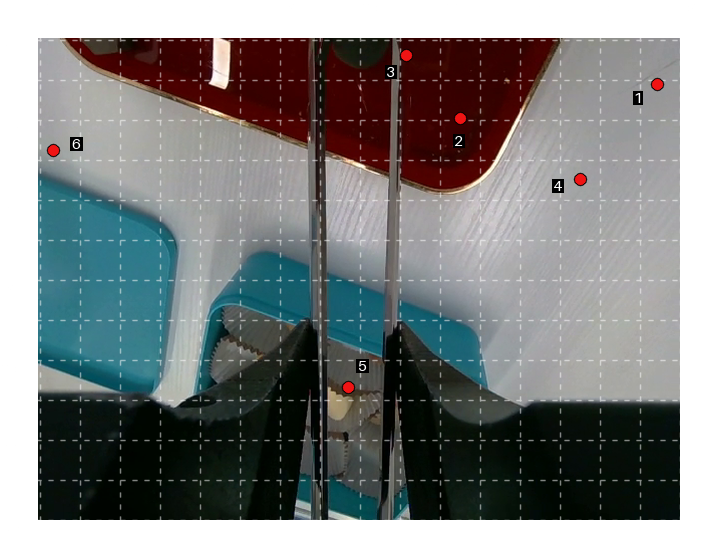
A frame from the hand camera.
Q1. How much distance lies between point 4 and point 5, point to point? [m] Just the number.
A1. 0.201

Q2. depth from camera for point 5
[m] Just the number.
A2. 0.287

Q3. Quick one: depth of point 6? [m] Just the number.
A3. 0.250

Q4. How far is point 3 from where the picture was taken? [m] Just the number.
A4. 0.196

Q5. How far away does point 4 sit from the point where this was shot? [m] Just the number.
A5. 0.219

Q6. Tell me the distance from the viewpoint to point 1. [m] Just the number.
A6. 0.191

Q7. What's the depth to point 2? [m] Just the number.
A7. 0.209

